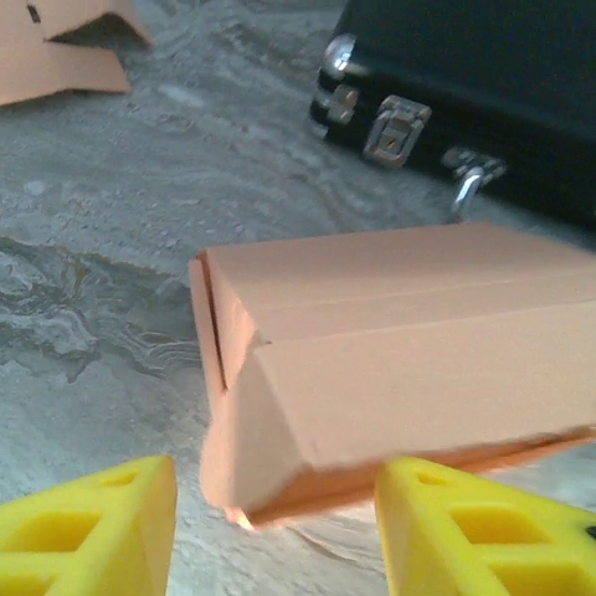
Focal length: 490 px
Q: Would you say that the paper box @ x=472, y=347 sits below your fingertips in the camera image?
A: No.
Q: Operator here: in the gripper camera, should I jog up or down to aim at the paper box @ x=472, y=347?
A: Up.
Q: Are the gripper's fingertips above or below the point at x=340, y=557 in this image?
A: Above.
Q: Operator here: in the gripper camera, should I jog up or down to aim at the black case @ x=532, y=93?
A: Up.
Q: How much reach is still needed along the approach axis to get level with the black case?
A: 21.6 centimetres.
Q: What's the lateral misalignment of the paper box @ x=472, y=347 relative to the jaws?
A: Right: 4.7 centimetres.
